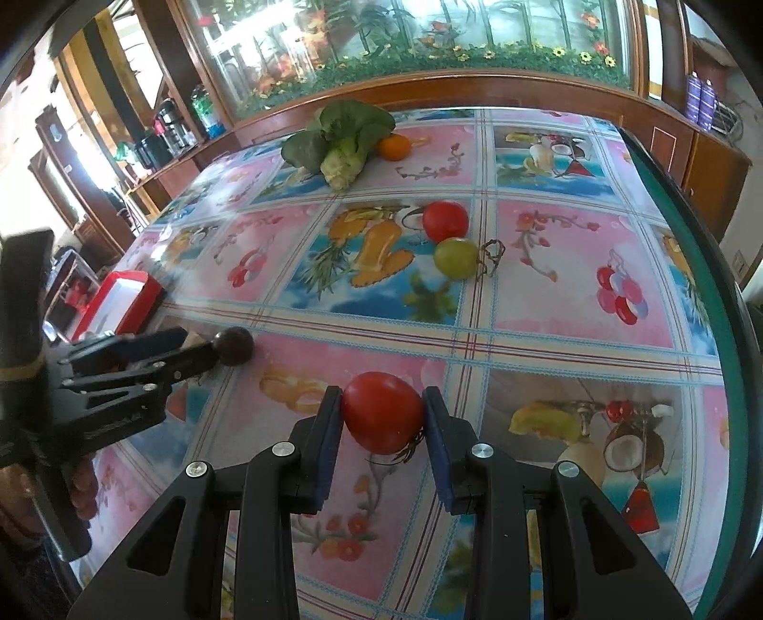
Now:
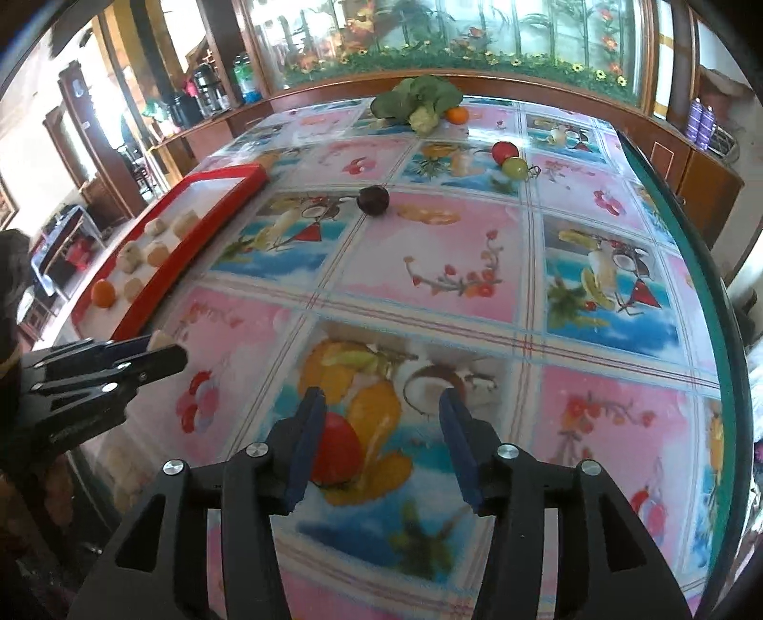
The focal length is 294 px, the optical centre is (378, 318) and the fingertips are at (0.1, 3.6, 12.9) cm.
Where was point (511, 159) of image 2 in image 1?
[449, 241]
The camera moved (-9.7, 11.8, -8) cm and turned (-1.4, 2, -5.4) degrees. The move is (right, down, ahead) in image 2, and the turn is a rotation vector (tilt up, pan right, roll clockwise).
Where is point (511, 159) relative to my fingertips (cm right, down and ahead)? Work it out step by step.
Match in image 1: (449, 241)
Lens distortion: too large to triangulate
Depth ≈ 24.5 cm
Right of the camera ≈ 13.5 cm
Down from the camera ≈ -16.2 cm
From the fingertips = (right, down, depth) - fingertips = (13.5, -16.2, 24.5) - (0.1, 3.6, 12.9) = (13.4, -19.8, 11.6) cm
Between the fingers? no
